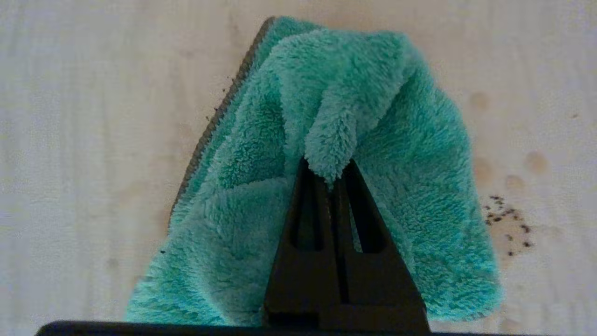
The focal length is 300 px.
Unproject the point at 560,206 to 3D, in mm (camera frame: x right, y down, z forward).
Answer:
(170, 22, 195)

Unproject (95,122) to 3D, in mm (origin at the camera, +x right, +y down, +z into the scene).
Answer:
(-125, -31, 185)

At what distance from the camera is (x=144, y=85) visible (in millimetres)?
189

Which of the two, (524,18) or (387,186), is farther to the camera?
(524,18)

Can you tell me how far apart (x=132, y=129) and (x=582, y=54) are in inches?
12.08

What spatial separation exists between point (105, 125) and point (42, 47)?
6.6 centimetres

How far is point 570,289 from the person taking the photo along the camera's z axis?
0.190m

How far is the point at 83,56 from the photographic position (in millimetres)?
190

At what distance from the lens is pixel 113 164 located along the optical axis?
0.598ft

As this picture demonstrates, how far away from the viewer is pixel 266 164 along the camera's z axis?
5.03 inches

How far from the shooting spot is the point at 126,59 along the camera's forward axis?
0.191 metres

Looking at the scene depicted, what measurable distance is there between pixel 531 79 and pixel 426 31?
0.080 m

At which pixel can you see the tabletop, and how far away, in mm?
[83,139], 183 mm

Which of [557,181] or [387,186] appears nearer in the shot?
[387,186]

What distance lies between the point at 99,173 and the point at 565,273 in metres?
0.296

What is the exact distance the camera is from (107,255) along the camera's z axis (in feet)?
0.583

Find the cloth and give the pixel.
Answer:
[264,208]

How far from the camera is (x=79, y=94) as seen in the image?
0.187 meters
